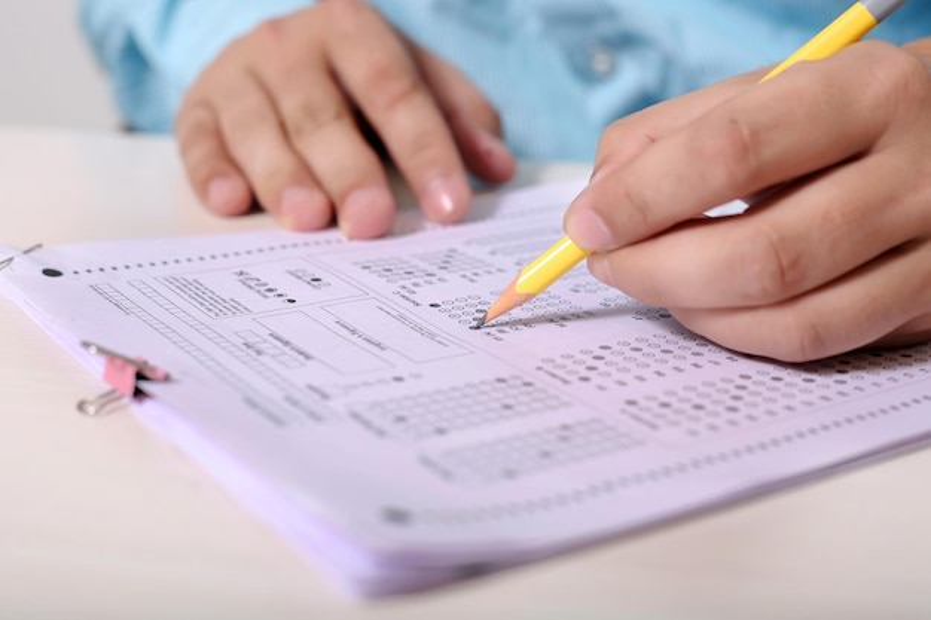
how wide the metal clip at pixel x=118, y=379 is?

Best guess: 19 millimetres.

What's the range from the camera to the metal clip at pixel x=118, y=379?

About 455 millimetres.

